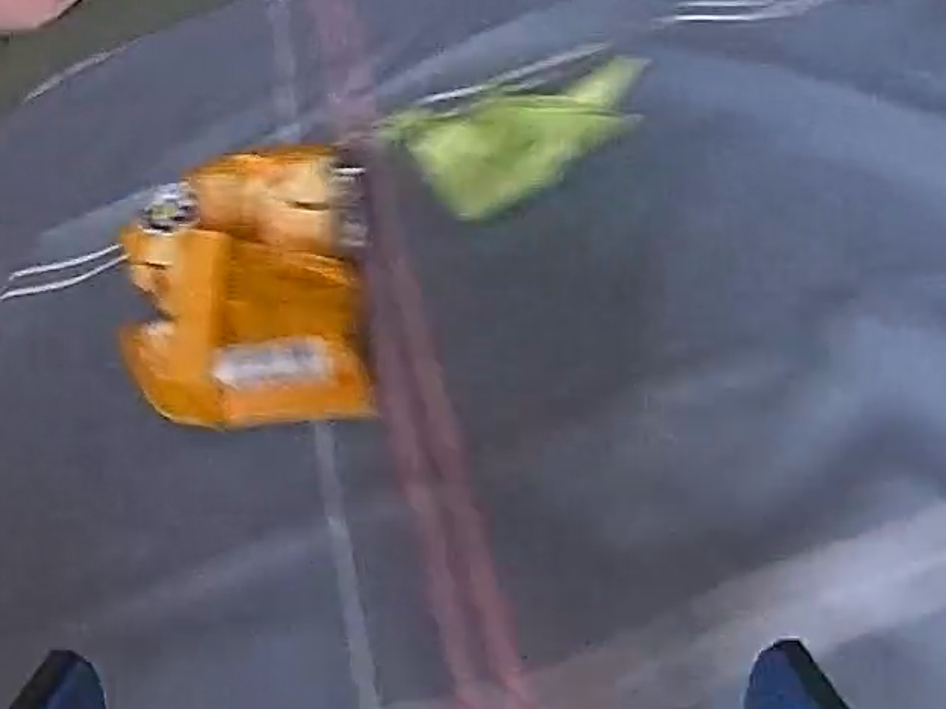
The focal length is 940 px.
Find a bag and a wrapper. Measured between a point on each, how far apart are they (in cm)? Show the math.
Bag: pixel (250, 314), depth ~ 33.7 cm
Wrapper: pixel (523, 140), depth ~ 36.5 cm
Difference across the image ~ 12.7 cm
Depth difference = 36.5 - 33.7 = 2.8 cm
Total distance = sqrt(difference across the image**2 + depth difference**2) = sqrt(12.7**2 + 2.8**2) = 13.0 cm
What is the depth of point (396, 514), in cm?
30.4
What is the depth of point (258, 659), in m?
0.29
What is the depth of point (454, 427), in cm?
31.6
